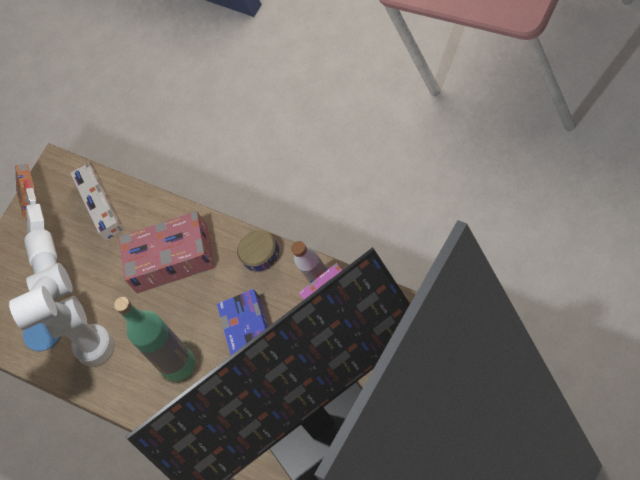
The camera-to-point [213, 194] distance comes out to 5.43 m.
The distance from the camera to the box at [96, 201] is 4.54 m.
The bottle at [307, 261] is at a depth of 4.21 m.
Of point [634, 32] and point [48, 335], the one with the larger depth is point [634, 32].
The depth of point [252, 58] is 5.59 m.
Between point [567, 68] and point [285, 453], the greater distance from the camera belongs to point [567, 68].
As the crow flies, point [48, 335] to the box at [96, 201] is 0.31 m.
